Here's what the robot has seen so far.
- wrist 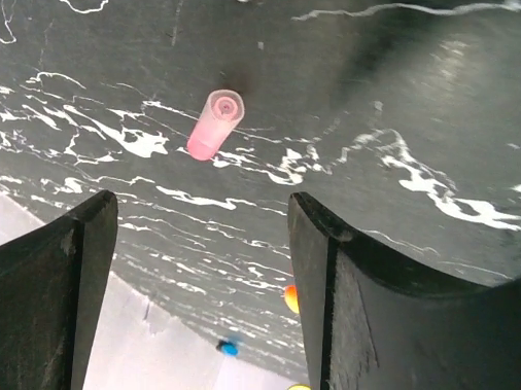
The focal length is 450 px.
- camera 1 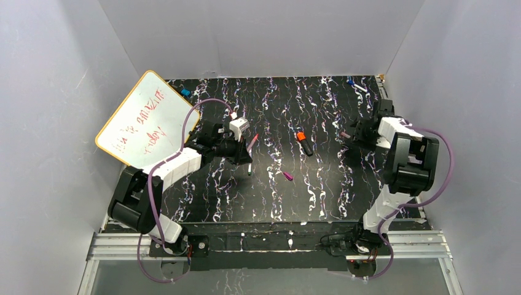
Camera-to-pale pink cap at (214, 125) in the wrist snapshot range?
16.0 centimetres
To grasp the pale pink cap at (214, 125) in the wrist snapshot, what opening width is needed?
1.3 centimetres
